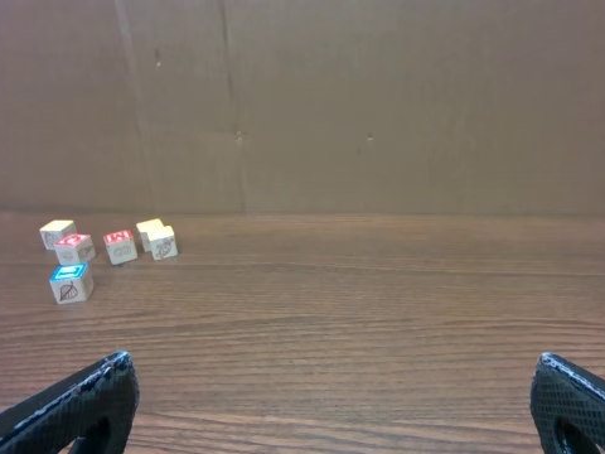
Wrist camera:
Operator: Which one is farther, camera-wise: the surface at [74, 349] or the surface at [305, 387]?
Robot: It's the surface at [74, 349].
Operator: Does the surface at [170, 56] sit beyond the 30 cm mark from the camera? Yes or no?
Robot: Yes.
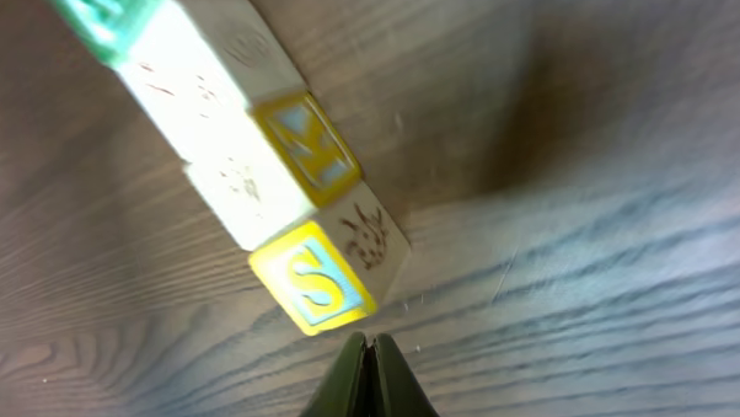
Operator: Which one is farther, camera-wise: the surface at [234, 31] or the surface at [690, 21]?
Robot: It's the surface at [234, 31].
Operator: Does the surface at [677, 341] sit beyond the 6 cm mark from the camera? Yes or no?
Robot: Yes.
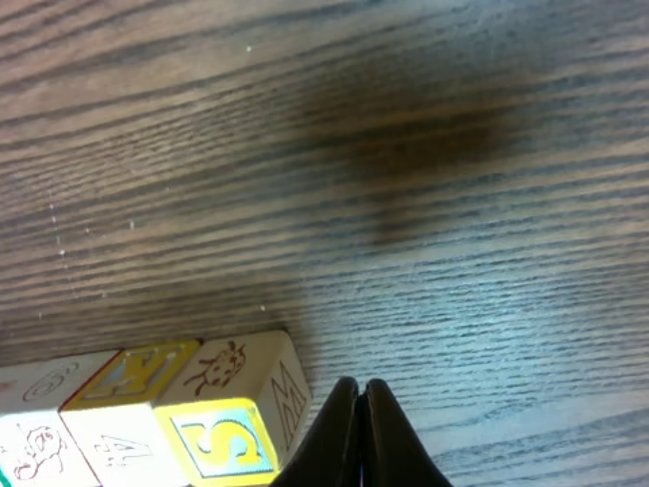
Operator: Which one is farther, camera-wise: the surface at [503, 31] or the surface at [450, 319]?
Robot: It's the surface at [450, 319].
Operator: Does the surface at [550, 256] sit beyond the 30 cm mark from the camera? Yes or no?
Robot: No.
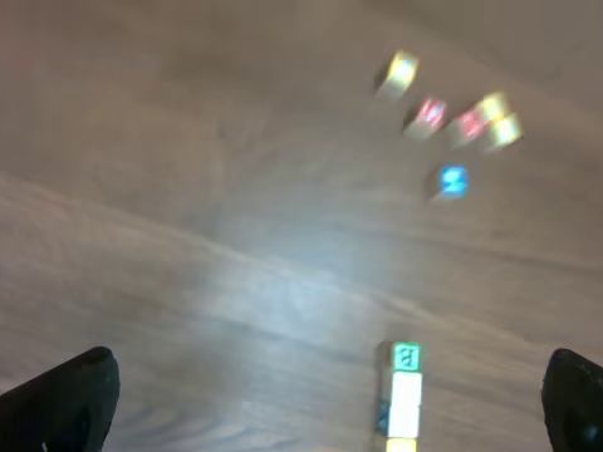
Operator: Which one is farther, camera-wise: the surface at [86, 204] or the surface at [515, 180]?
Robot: It's the surface at [515, 180].
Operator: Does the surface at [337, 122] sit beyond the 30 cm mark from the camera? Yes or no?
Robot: Yes.
